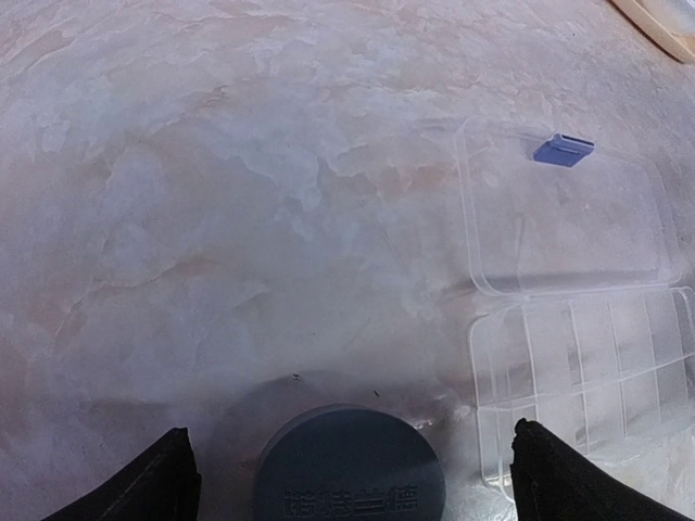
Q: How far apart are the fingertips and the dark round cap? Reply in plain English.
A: Something like 0.6 centimetres.
